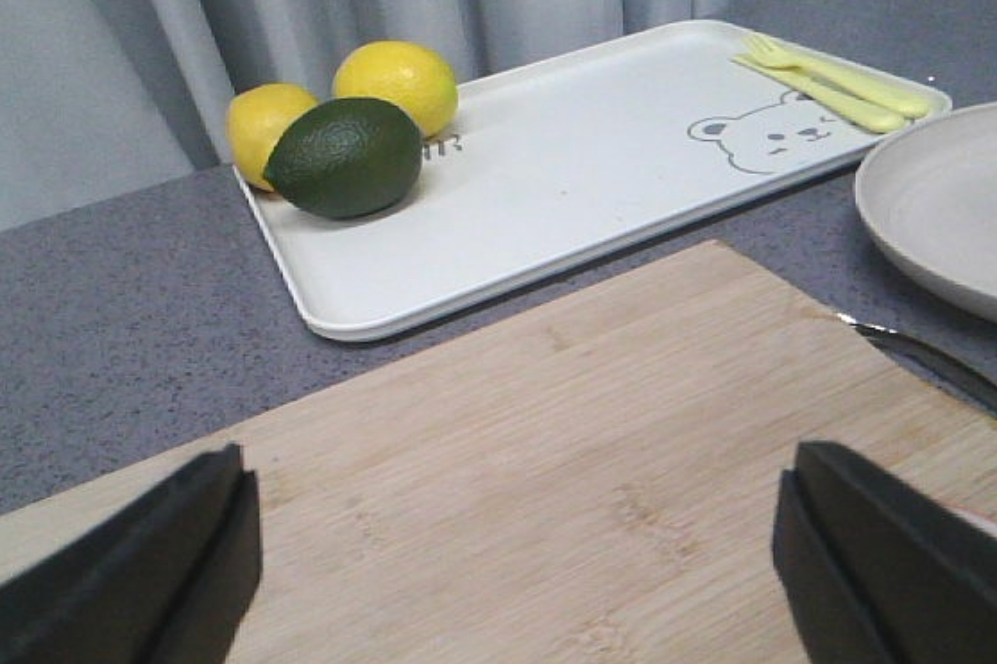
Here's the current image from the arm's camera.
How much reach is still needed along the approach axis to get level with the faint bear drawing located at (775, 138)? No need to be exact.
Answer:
Roughly 41cm ahead of the tips.
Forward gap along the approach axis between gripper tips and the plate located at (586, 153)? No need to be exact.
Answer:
I'd say 42cm.
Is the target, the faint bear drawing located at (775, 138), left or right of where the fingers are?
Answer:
Pretty sure it's right.
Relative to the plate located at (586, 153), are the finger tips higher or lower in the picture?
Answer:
The finger tips are lower in the picture.
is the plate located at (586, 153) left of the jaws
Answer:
no
